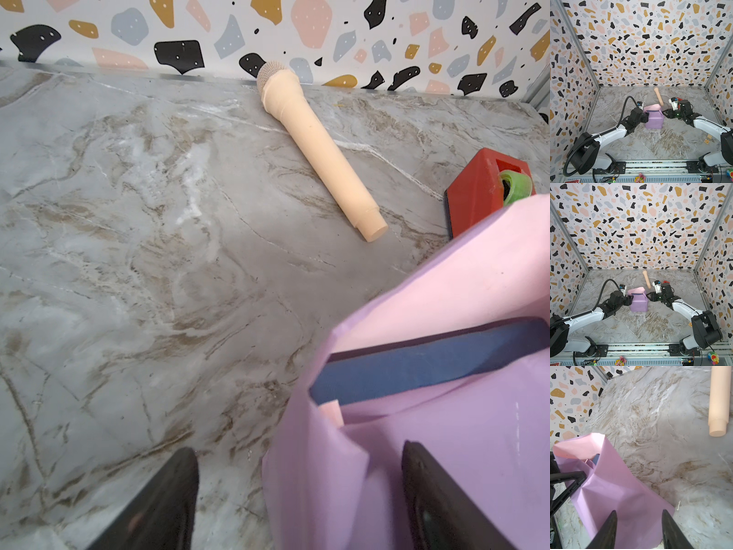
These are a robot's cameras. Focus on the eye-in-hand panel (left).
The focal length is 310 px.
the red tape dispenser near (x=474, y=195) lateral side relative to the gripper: right
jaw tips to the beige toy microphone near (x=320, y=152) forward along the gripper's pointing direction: 292 mm
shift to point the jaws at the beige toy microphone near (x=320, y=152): 24 mm to the right and 64 mm up
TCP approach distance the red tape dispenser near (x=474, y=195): 271 mm
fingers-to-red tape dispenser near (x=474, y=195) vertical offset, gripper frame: 26 mm up
